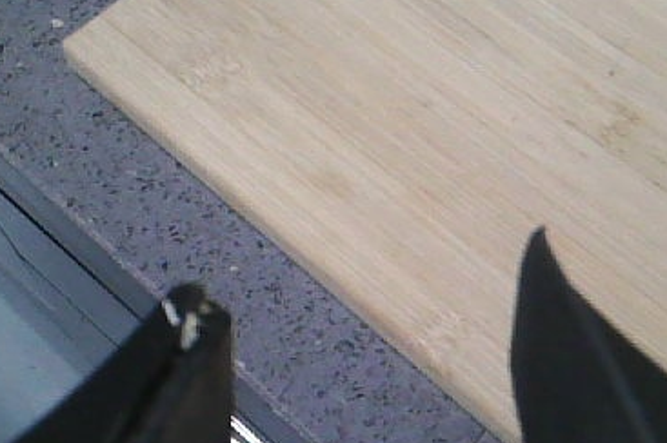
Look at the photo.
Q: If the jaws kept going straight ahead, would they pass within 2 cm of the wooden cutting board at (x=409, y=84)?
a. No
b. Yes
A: a. No
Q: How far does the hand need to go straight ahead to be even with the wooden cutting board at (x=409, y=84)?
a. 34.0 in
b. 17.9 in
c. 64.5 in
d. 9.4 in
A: d. 9.4 in
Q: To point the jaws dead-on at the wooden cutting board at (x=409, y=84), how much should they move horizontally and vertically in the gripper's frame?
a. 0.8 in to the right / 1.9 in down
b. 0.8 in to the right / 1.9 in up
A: a. 0.8 in to the right / 1.9 in down
